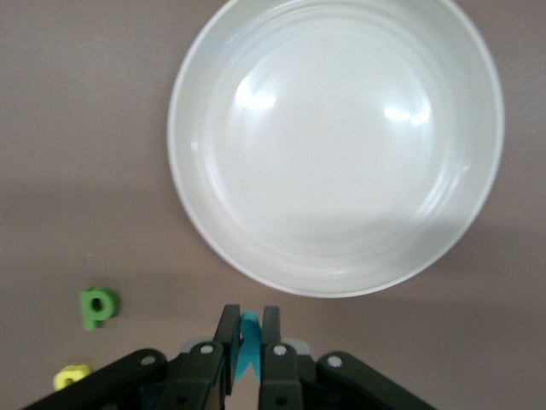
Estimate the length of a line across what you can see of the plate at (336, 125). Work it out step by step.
True size ≈ 19.9 cm
Edge pixels: (168, 148), (501, 148)
Size in the image = 501 − 168 = 333 px
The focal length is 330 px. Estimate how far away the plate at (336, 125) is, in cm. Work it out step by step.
Depth = focal length × true size ÷ size in the image = 330 × 19.9 ÷ 333 = 19.7 cm
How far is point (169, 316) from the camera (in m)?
0.251
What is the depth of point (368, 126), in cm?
21.5
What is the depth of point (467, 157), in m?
0.204
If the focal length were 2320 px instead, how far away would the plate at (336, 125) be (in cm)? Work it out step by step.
Depth = focal length × true size ÷ size in the image = 2320 × 19.9 ÷ 333 = 138.6 cm
